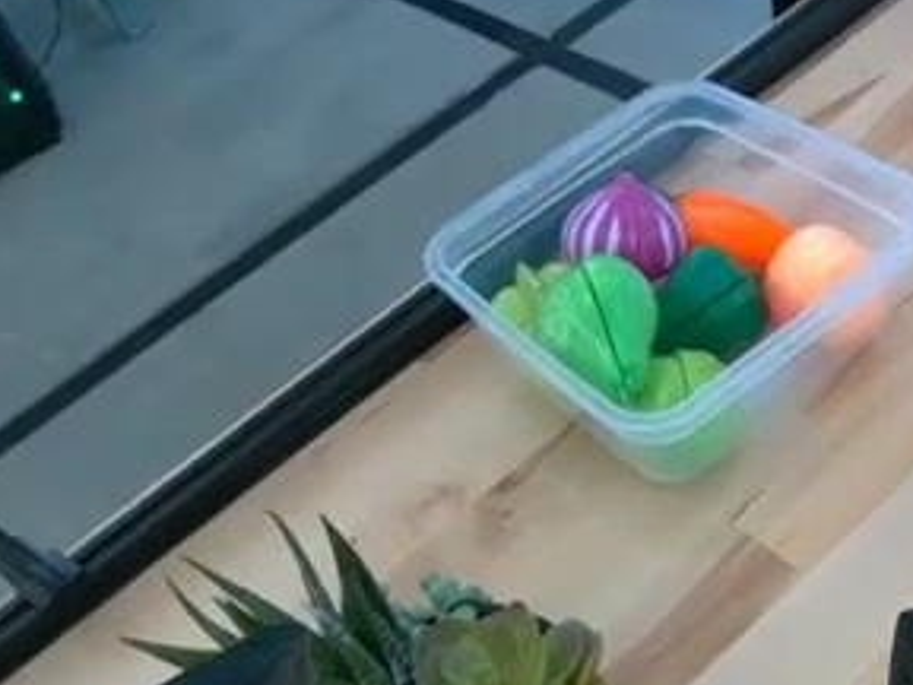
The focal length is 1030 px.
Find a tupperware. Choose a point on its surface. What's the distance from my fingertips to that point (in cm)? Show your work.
Where the fingertips would meet: at (596, 663), depth ≈ 11.0 cm
Tupperware: at (683, 264), depth ≈ 45.2 cm
Ahead = object depth - fingertip depth = 45.2 - 11.0 = 34.2 cm
Right of the fingertips ≈ 7.0 cm
Down from the fingertips ≈ -11.5 cm
Total distance = √(ahead² + right² + down²) = √(34.2² + 7.0² + (-11.5)²) = 36.8 cm
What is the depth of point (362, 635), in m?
0.334
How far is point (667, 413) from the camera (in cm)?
37.8
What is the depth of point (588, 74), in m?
2.199
